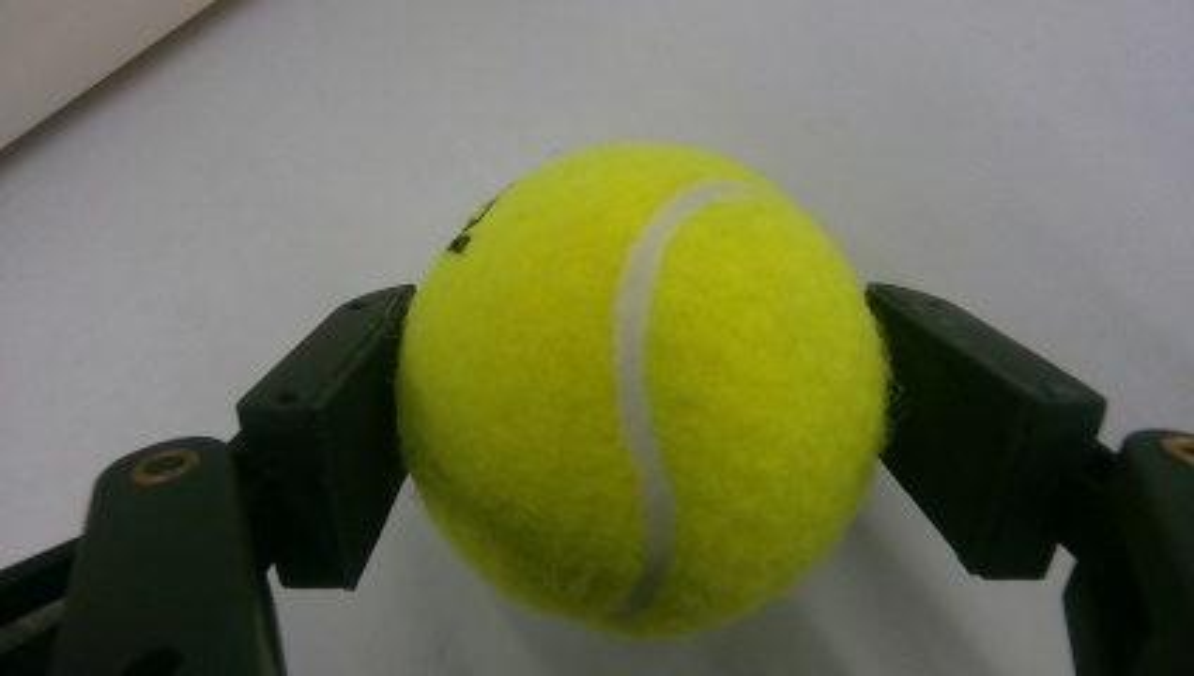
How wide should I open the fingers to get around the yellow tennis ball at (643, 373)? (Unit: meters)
Approximately 0.059 m.
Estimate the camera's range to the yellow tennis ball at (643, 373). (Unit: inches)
Approximately 2.5 in.
